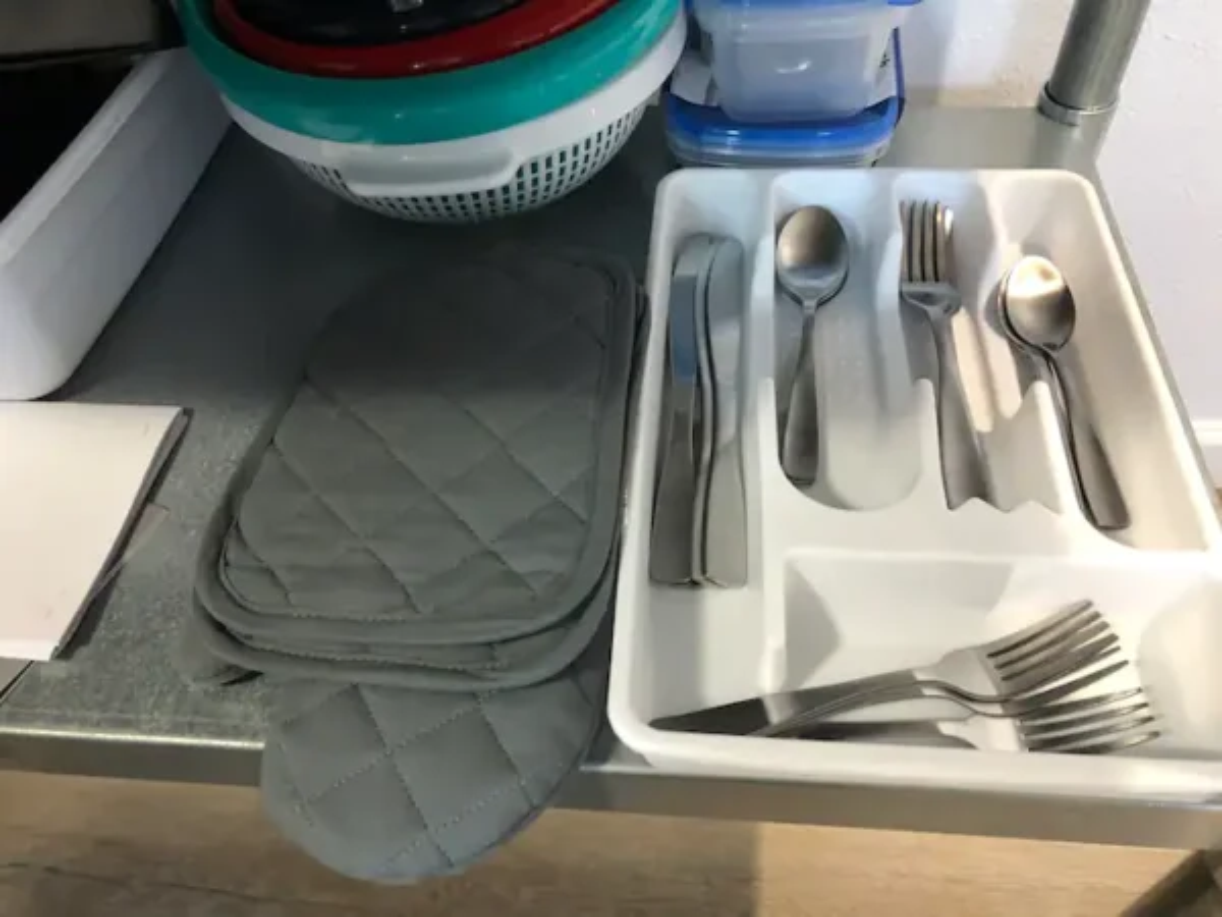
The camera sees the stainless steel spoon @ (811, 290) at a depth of 1002 mm.
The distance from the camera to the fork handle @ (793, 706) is 818 mm.
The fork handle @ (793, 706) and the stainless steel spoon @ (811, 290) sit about 277 mm from each other.
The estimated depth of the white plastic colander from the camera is 931 mm.
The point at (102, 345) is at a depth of 1010 mm.
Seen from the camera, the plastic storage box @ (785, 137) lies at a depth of 1032 mm.
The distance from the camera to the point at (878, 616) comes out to 876 mm.
